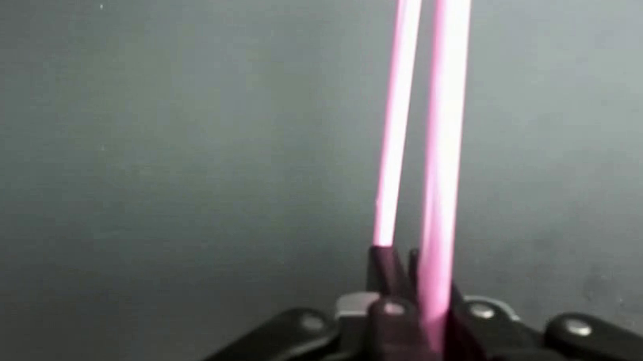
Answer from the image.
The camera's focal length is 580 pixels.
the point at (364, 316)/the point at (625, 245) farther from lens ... point at (625, 245)
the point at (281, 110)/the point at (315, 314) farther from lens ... point at (281, 110)
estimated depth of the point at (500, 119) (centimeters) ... 29.4
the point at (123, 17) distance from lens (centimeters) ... 28.8
